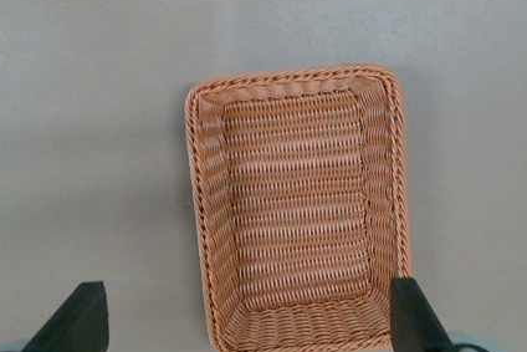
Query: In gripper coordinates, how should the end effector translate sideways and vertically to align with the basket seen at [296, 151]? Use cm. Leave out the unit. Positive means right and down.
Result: [3.3, 3.8]
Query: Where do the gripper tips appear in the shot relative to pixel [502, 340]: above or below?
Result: above
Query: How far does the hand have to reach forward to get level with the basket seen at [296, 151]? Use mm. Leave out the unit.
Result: 431
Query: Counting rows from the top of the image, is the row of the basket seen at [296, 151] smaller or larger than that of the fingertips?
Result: smaller
